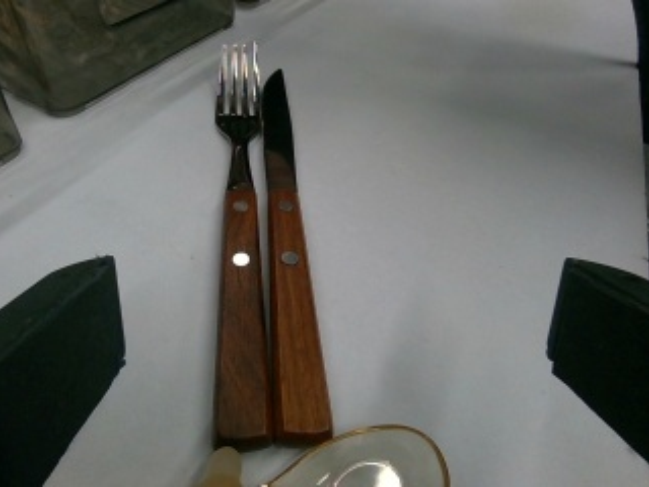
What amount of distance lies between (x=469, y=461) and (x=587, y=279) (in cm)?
7.7

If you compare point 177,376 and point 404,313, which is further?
point 404,313

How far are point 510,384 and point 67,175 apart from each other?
0.19 metres

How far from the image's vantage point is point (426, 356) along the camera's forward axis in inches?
5.99

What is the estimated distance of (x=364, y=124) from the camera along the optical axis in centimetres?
24.1

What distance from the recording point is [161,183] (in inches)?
7.34

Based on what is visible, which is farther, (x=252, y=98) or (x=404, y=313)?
(x=252, y=98)

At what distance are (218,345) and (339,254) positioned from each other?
0.06 metres

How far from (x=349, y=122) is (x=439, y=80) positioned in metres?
0.09

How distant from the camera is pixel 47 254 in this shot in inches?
6.05

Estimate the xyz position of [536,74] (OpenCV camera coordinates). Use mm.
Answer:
(146, -117, 313)

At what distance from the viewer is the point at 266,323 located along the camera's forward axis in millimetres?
146

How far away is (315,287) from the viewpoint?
16.4 cm

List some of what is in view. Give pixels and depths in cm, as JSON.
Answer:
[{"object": "knife", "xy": [293, 305], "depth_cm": 14.4}, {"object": "gold-rimmed pale spoon", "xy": [364, 461], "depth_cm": 12.1}, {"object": "fork", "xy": [240, 264], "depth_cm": 15.2}]

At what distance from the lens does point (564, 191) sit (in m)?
0.23

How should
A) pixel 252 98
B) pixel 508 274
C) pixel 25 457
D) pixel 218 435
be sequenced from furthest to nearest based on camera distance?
pixel 252 98, pixel 508 274, pixel 218 435, pixel 25 457

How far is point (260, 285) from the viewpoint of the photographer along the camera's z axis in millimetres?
149

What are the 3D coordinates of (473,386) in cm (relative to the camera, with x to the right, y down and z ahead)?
(4.9, 4.7, 14.8)
